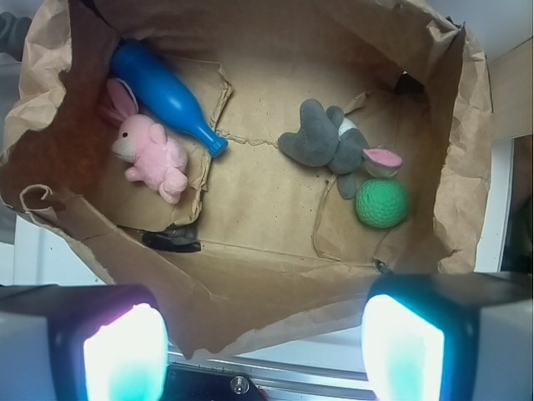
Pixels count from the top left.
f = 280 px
### Scanning the image like a line of English text, which would you come to first, the grey plush bunny located at 329,146 or the fuzzy pink plush bunny located at 150,150?
The fuzzy pink plush bunny.

### Would turning the camera right reduce the error in centring the smooth blue plastic bottle located at 163,92?
No.

### Sweeping across the picture rightward, which of the fuzzy pink plush bunny located at 150,150 or the green ball gets touched last?
The green ball.

### Suppose the smooth blue plastic bottle located at 163,92 slid a tiny bit right within the picture. Would its on-screen distance from the green ball grow?
No.

